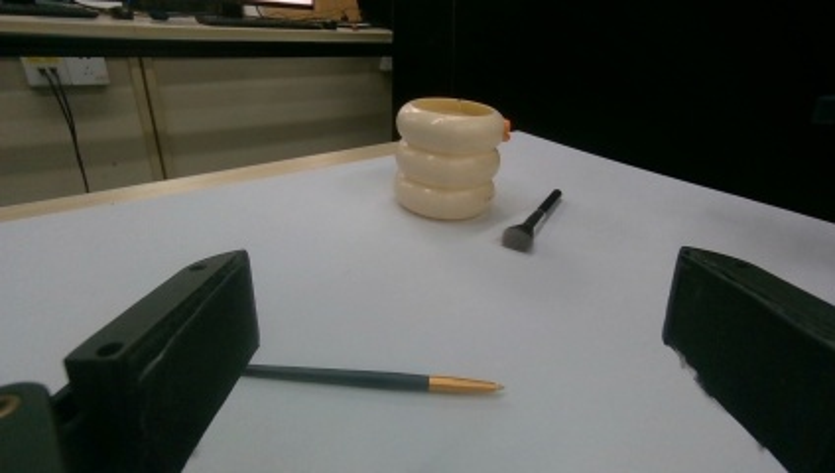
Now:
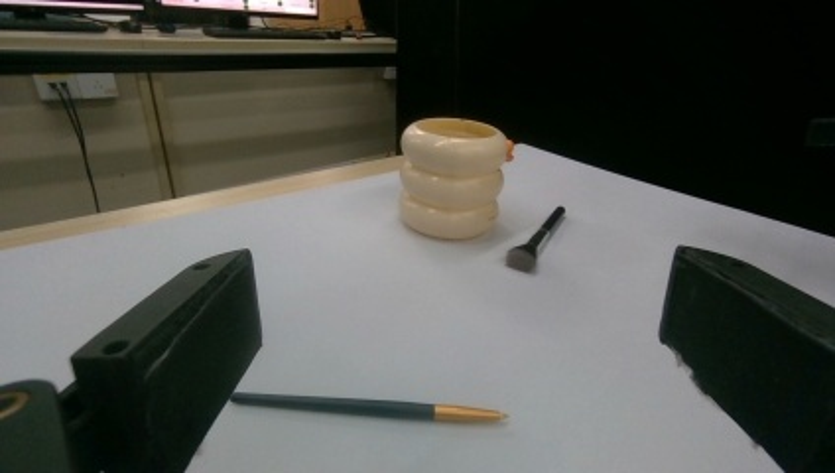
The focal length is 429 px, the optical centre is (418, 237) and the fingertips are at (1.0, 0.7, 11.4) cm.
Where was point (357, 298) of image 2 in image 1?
[352, 276]
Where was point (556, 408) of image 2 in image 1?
[552, 382]
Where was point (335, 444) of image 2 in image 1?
[329, 414]
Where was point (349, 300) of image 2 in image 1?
[344, 278]
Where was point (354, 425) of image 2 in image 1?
[348, 396]
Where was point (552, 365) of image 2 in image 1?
[548, 341]
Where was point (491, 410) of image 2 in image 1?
[486, 381]
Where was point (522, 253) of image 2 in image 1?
[519, 233]
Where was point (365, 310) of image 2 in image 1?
[360, 287]
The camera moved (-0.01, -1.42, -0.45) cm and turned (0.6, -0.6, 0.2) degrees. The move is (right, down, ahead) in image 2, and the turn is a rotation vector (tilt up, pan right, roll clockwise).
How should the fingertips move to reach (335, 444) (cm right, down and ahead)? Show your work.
Match in image 1: (329, 414)
Lens distortion: small
Without the rotation = (329, 414) rotated by (-0.6, 0.6, -0.2) degrees = (334, 419)
Parallax in y = 419 - 444 = -25 px
Pixels from centre = 419 - 237 = 182 px
Depth = (focal length * move down - pixels from centre * move ahead) / parallax = (429 * (-1.42) - 182 * (-0.45)) / (-25) = (-609.18 - (-81.9)) / (-25) = -527.28 / (-25) = 21.1 cm
Right of the camera = (x - centre x) * depth / focal length = (335 - 418) * 21.1 / 429 = -4.1 cm
Down from the camera = (y - centre y) * depth / focal length = (444 - 237) * 21.1 / 429 = 10.2 cm
Offset = (right, down, depth) - fingertips = (-4.1, 10.2, 21.1) - (1.0, 0.7, 11.4) = (-5.1, 9.5, 9.7) cm
Would closing now pinch that exact spot? no
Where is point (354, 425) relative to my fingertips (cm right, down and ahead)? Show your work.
Match in image 1: (348, 396)
Lens distortion: small
Without the rotation = (348, 396) rotated by (-0.6, 0.6, -0.2) degrees = (353, 401)
Parallax in y = 401 - 425 = -24 px
Pixels from centre = 401 - 237 = 164 px
Depth = (focal length * move down - pixels from centre * move ahead) / parallax = (429 * (-1.42) - 164 * (-0.45)) / (-24) = (-609.18 - (-73.8)) / (-24) = -535.38 / (-24) = 22.3 cm
Right of the camera = (x - centre x) * depth / focal length = (354 - 418) * 22.3 / 429 = -3.3 cm
Down from the camera = (y - centre y) * depth / focal length = (425 - 237) * 22.3 / 429 = 9.8 cm
Offset = (right, down, depth) - fingertips = (-3.3, 9.8, 22.3) - (1.0, 0.7, 11.4) = (-4.3, 9.1, 10.9) cm
Would closing now pinch that exact spot? no
